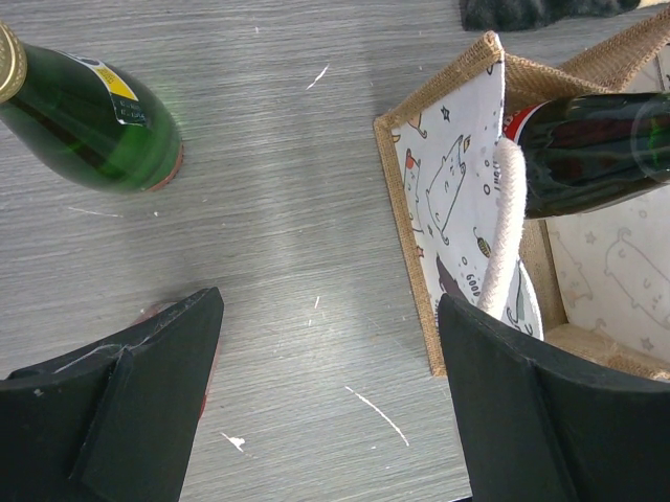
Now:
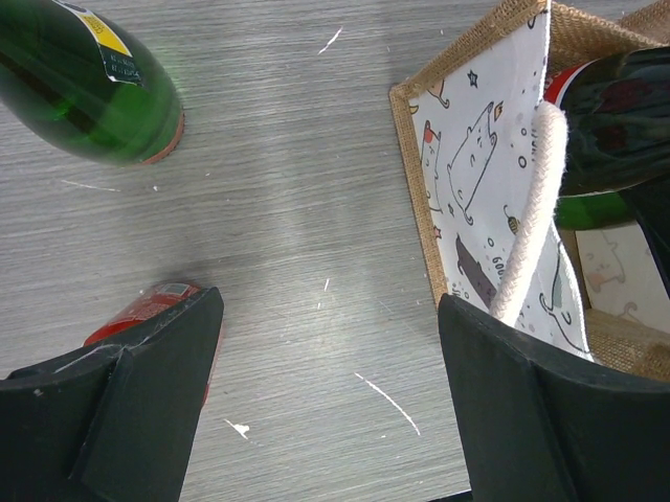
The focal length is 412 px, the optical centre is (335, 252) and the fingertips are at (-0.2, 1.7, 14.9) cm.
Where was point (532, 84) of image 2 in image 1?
[492, 122]
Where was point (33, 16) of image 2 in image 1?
[55, 73]
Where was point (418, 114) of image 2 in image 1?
[400, 142]
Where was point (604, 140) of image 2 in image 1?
[557, 171]
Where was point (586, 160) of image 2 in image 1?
[543, 188]
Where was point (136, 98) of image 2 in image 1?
[141, 136]
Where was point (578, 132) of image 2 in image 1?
[533, 163]
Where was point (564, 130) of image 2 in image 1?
[522, 161]
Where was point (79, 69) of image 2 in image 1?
[92, 115]
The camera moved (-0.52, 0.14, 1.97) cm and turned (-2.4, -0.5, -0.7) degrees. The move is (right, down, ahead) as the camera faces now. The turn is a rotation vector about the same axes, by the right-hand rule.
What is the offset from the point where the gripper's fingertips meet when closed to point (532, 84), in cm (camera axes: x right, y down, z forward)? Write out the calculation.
In image 1: (492, 122)
Lens distortion: small
Without the rotation = (492, 122) rotated by (2.4, 0.5, 0.7) degrees = (500, 104)
Parallax in x = 500 − 532 = -32 px
Pixels from centre = 500 − 335 = 165 px
Depth = (focal length × move right − pixels from centre × move ahead) ÷ parallax = (412 × (-0.52) − 165 × 1.97) ÷ (-32) = (-214.24 − 325.05) ÷ (-32) = -539.29 ÷ (-32) = 16.9 cm
Right of the camera ≈ 8.1 cm
Down from the camera ≈ -7.0 cm
From the fingertips = (right, down, depth) − fingertips = (8.1, -7.0, 16.9) − (-0.2, 1.7, 14.9) = (8.3, -8.7, 2.0) cm
If I closed now, would that point be between the fingertips? no
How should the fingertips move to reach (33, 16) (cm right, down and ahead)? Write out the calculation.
In image 1: (55, 73)
Lens distortion: small
Without the rotation = (55, 73) rotated by (2.4, 0.5, 0.7) degrees = (57, 50)
Parallax in y = 50 − 16 = 34 px
Pixels from centre = 50 − 252 = -202 px
Depth = (focal length × move down − pixels from centre × move ahead) ÷ parallax = (412 × 0.14 − (-202) × 1.97) ÷ 34 = (57.68 − (-397.94)) ÷ 34 = 455.62 ÷ 34 = 13.4 cm
Right of the camera ≈ -10.0 cm
Down from the camera ≈ -7.8 cm
From the fingertips = (right, down, depth) − fingertips = (-10.0, -7.8, 13.4) − (-0.2, 1.7, 14.9) = (-9.8, -9.5, -1.5) cm
If I closed now, would that point be between the fingertips? no
